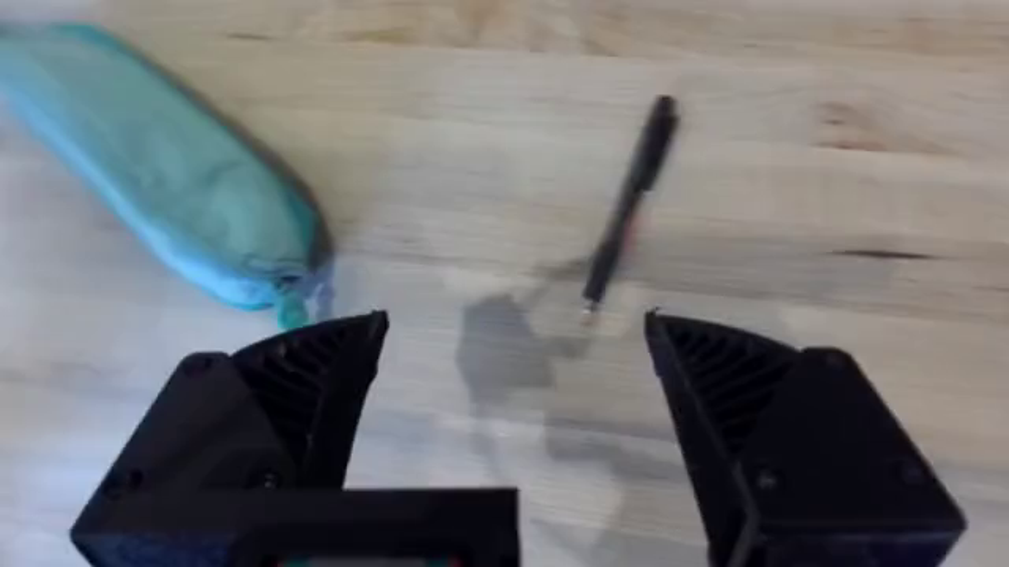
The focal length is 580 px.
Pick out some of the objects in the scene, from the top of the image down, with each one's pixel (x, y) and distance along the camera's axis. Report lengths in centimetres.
- black pen: [648, 159], 33.8 cm
- teal pencil case: [196, 192], 30.3 cm

